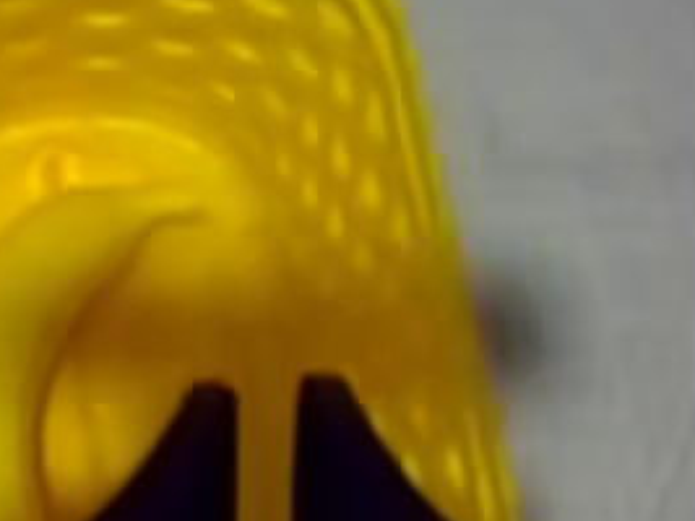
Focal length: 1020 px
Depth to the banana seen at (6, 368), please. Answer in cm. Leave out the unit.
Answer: 28
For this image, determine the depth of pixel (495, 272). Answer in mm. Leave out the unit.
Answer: 334
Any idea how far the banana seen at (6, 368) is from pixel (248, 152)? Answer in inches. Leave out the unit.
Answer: 4
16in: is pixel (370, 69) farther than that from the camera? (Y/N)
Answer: N
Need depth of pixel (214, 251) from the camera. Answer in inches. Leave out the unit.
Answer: 12
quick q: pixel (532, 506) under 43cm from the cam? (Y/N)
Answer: Y
